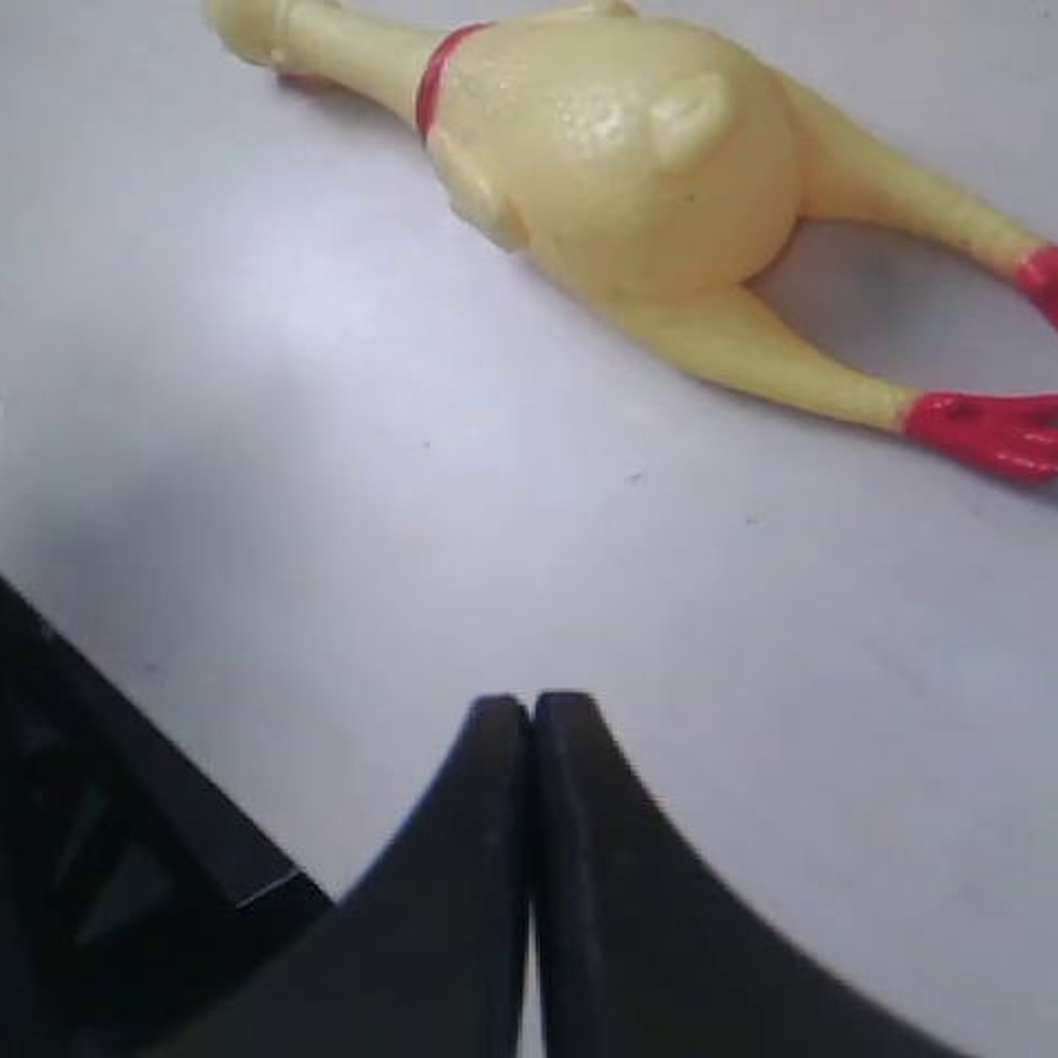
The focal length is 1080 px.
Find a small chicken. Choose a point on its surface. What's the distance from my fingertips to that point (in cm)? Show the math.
Where the fingertips would meet: at (527, 771), depth: about 12.0 cm
Small chicken: at (627, 148), depth: about 29.3 cm
Ahead = object depth - fingertip depth = 29.3 - 12.0 = 17.3 cm
Right of the fingertips: about 2.6 cm
Down from the fingertips: about -12.2 cm
Total distance = sqrt(ahead^2 + right^2 + down^2) = sqrt(17.3^2 + 2.6^2 + (-12.2)^2) = 21.3 cm
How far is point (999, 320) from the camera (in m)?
0.312
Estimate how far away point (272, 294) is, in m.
0.433
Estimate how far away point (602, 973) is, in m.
0.067
